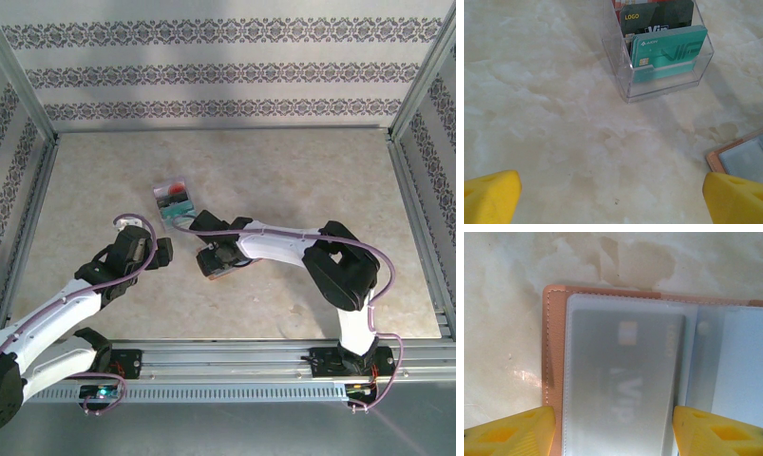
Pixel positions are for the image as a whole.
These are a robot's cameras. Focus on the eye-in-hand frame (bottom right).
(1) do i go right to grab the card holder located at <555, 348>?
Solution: No
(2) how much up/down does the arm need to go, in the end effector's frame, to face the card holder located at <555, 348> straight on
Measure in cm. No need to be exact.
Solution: up by 3
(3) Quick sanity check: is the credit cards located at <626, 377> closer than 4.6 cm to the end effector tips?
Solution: Yes
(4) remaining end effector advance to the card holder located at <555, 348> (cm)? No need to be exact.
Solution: 2
